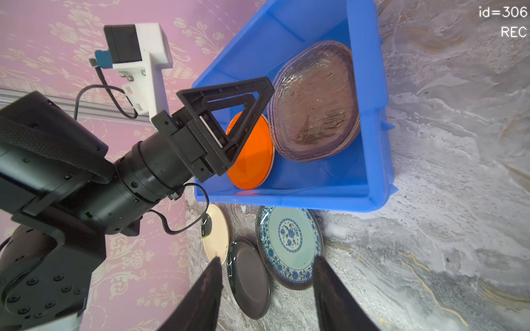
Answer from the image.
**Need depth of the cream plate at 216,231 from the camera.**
523 mm

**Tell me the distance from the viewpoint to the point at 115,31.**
158 mm

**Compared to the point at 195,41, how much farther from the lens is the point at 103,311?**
162 mm

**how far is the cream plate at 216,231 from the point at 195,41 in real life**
448 mm

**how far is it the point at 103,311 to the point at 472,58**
958 mm

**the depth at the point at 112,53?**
161 mm

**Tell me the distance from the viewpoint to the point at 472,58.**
174 mm

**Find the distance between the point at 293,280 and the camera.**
316 mm

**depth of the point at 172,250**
726 mm

